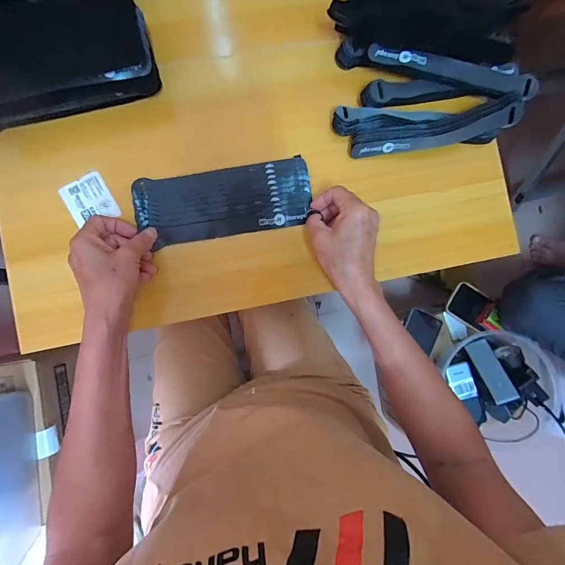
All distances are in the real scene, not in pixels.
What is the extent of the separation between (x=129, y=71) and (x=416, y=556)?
467 mm

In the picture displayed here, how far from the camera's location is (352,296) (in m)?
0.327

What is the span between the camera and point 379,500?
22.5 cm

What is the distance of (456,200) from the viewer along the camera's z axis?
1.334 feet

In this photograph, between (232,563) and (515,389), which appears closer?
(232,563)

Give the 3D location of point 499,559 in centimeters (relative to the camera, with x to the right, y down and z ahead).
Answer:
(12.8, 16.3, 19.6)

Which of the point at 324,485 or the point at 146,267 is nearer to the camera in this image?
the point at 324,485

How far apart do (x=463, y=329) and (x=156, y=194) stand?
673 mm

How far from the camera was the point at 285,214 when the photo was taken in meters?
0.388

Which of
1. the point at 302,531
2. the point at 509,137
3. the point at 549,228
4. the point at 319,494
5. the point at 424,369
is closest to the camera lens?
the point at 302,531

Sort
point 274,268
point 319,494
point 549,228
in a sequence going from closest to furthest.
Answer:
point 319,494
point 274,268
point 549,228

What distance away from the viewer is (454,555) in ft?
0.637

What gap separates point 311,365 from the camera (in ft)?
1.524

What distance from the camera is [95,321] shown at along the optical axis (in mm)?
296

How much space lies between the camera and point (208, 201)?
1.243 ft

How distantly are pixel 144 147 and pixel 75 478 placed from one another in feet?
1.261

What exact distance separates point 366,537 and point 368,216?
25.9cm

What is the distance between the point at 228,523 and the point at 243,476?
51 millimetres

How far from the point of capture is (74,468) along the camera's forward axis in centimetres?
28.0

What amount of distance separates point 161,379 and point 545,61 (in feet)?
4.645

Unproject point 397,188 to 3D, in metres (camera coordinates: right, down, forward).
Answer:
(0.141, -0.115, 0.407)

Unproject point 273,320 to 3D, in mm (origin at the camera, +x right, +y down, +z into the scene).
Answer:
(-12, 54, 476)

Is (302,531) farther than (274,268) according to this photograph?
No
